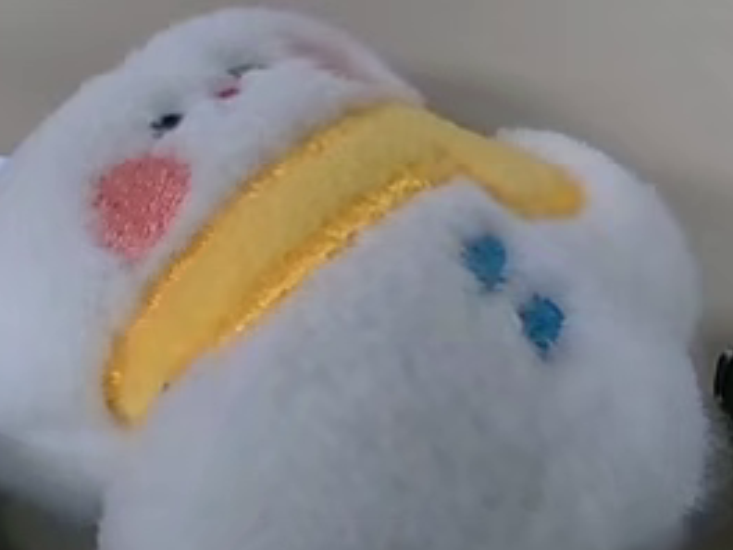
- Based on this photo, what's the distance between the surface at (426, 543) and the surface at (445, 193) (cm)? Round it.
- 3 centimeters
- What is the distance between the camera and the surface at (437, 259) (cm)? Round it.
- 8 centimeters
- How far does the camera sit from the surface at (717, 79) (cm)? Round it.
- 12 centimeters
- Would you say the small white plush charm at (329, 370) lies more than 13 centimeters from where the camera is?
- no
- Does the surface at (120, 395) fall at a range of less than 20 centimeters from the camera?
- yes
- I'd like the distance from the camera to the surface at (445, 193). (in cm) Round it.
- 9 centimeters
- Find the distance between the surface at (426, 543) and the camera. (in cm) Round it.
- 8 centimeters
